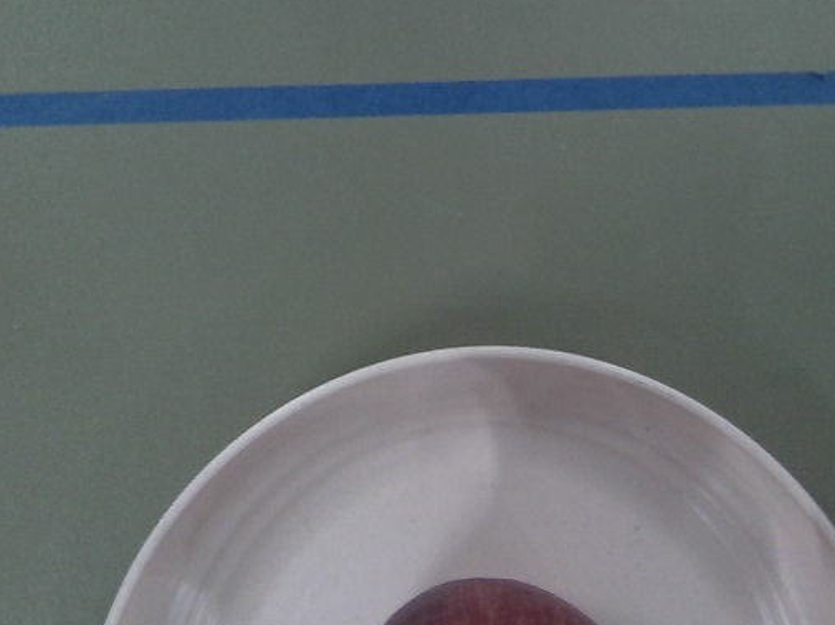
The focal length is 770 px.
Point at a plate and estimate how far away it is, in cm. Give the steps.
Location: (559, 473)
Edge pixels: (162, 518), (825, 518)
Span in pixels = 825 − 162 = 663 px
Physical span ≈ 16.3 cm
Distance = focal length × physical span / span in pixels = 770 × 16.3 / 663 = 18.9 cm
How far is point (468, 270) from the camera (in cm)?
22.3
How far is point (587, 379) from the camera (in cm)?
19.7
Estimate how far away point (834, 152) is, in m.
0.223
